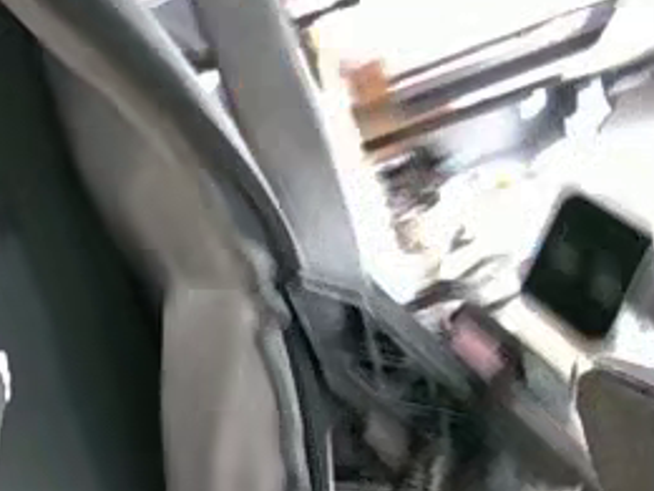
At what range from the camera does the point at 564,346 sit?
0.30 m

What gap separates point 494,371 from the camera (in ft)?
0.98

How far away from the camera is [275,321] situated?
0.870 ft

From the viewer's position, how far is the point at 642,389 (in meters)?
0.10

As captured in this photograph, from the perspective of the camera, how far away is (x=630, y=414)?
98mm

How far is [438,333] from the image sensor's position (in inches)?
11.95

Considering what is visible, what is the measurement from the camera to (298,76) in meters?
0.26
